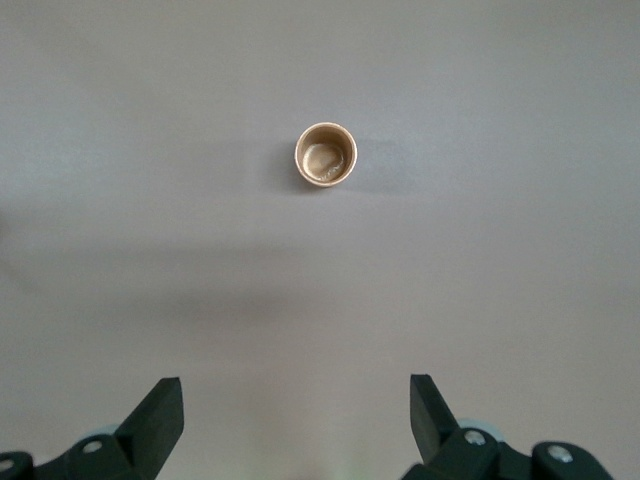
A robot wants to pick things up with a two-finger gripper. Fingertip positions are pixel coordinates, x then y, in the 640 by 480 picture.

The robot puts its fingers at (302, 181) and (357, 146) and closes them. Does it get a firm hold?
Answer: Yes

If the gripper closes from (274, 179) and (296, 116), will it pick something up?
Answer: No

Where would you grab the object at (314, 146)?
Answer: [[298, 134], [359, 161]]

